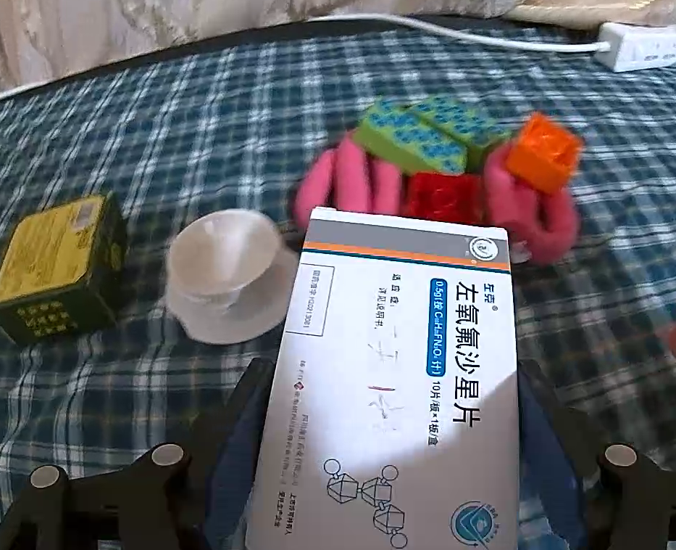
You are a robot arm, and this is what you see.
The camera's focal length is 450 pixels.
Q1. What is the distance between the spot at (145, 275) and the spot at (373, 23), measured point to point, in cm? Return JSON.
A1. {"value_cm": 33}

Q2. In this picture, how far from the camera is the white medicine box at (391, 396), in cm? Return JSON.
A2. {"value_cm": 10}

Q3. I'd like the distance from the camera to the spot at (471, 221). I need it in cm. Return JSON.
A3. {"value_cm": 19}

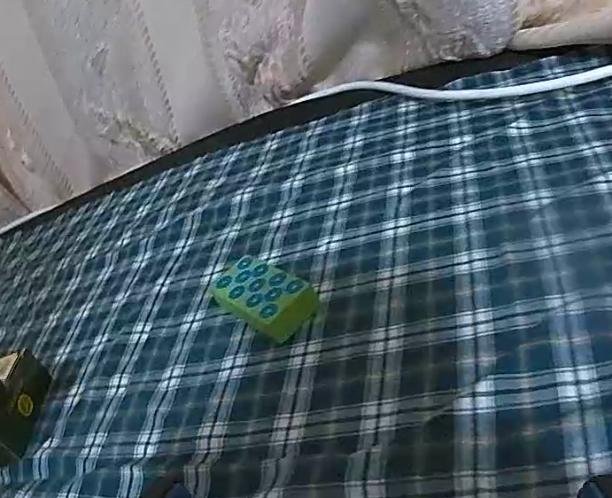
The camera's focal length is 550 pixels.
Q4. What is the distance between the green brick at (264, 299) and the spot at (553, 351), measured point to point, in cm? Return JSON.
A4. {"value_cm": 12}

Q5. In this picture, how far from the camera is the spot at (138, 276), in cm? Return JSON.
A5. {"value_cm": 33}

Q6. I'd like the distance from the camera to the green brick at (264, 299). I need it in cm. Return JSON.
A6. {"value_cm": 24}

